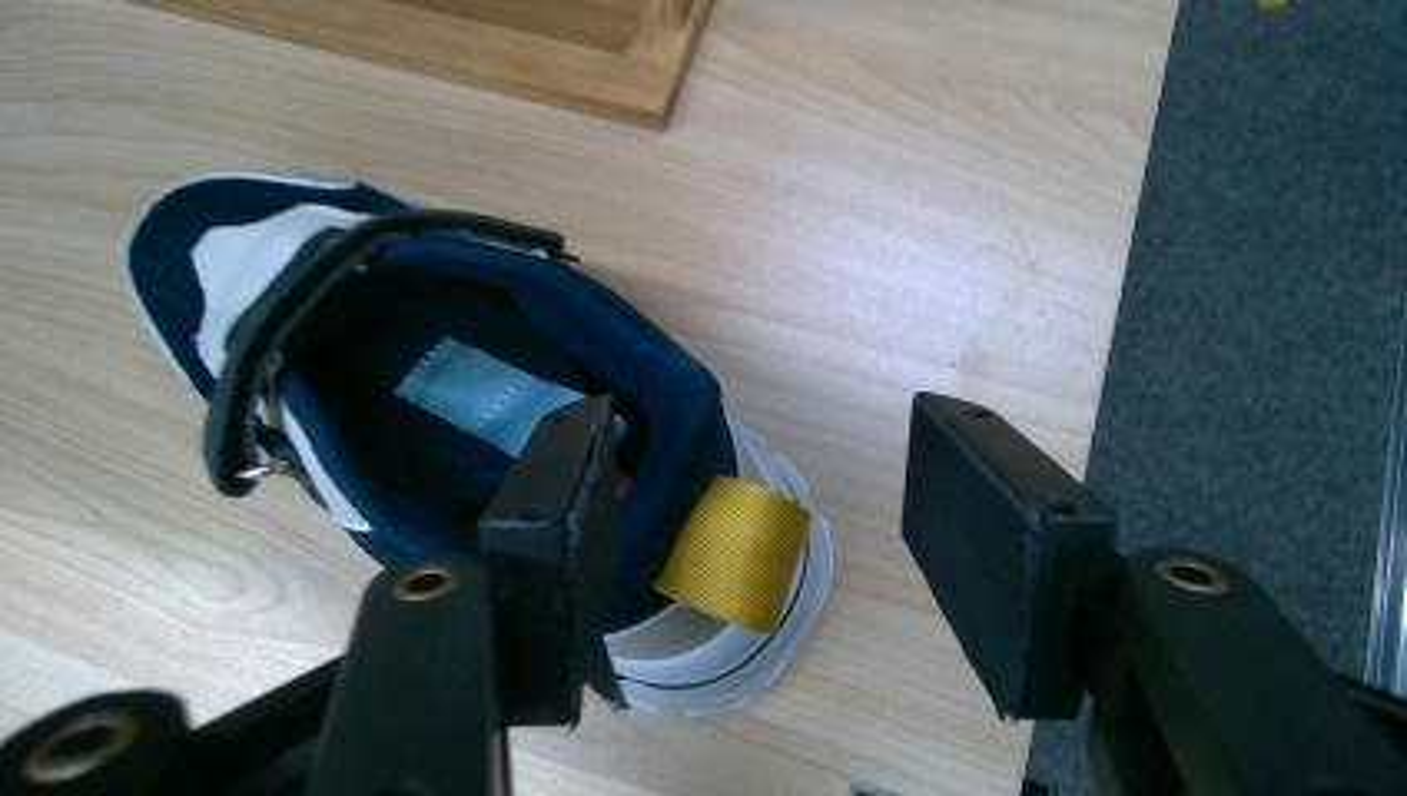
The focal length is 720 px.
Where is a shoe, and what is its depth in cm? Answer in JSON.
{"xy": [383, 326], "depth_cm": 17.2}
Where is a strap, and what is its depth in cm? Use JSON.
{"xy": [731, 572], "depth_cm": 10.4}
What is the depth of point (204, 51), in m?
0.277
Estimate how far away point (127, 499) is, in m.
0.230
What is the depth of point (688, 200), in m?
0.246
